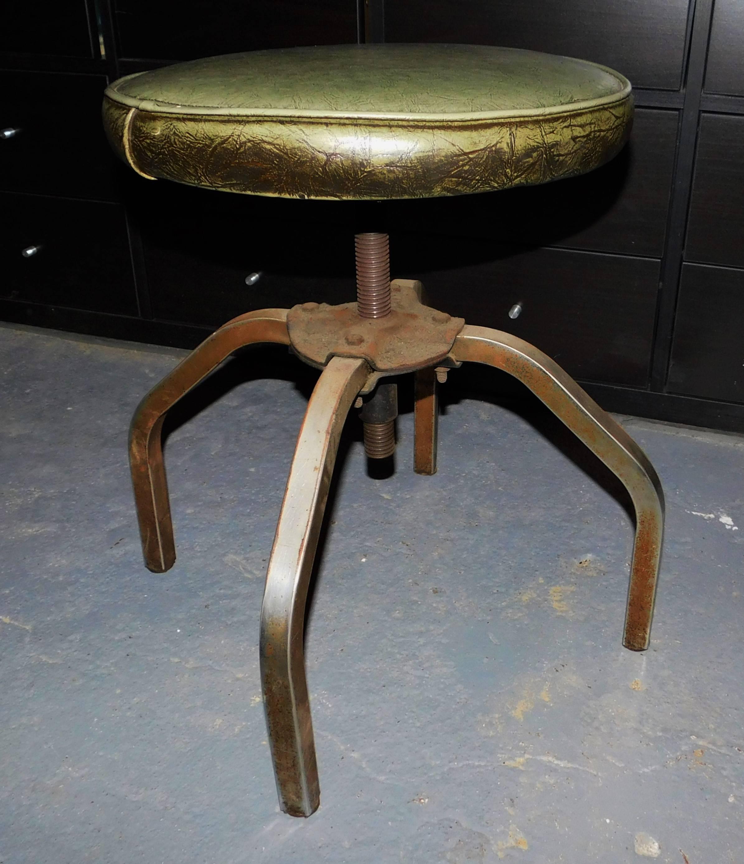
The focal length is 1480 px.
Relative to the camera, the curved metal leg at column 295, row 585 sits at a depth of 980 mm.
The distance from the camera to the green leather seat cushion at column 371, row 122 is 903 mm.
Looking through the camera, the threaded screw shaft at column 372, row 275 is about 1113 mm away.
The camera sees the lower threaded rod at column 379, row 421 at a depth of 1199 mm.
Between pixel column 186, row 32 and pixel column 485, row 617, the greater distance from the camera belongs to pixel column 186, row 32.
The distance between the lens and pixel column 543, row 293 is 1490 mm.
